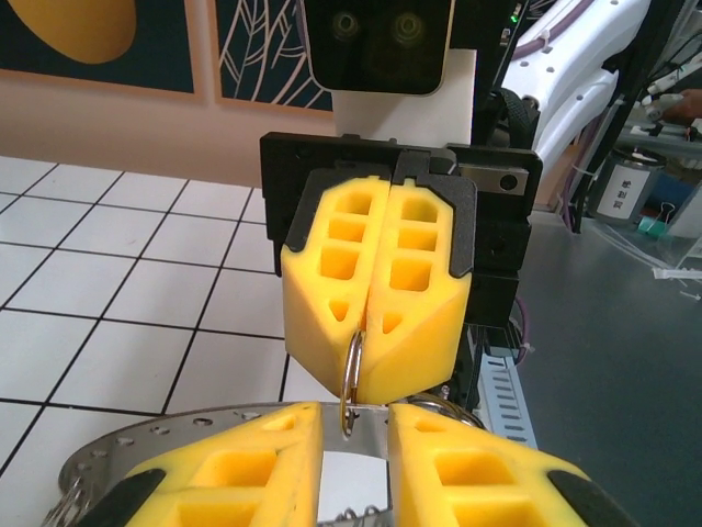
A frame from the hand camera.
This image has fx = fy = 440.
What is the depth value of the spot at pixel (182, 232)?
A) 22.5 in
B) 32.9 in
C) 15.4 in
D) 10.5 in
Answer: A
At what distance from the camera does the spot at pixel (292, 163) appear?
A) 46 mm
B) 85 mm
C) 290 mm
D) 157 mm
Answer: D
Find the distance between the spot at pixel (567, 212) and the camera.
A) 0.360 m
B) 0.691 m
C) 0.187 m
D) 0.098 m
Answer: B
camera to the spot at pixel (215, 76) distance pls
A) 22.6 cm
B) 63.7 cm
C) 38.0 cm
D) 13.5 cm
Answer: B
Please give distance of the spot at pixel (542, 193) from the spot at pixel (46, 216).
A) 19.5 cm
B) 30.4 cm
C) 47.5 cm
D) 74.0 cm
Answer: D
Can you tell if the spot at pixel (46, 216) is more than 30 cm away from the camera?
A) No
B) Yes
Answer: B
